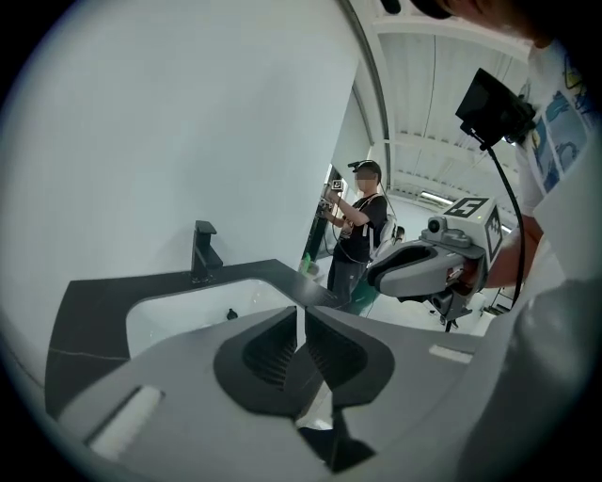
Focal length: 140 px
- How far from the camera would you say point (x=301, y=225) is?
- 0.858 metres
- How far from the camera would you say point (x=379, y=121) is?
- 1.512 metres
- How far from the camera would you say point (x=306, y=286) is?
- 0.563 metres
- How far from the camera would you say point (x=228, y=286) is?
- 0.425 metres
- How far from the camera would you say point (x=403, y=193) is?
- 3.913 metres
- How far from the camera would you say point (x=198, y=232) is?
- 0.331 metres
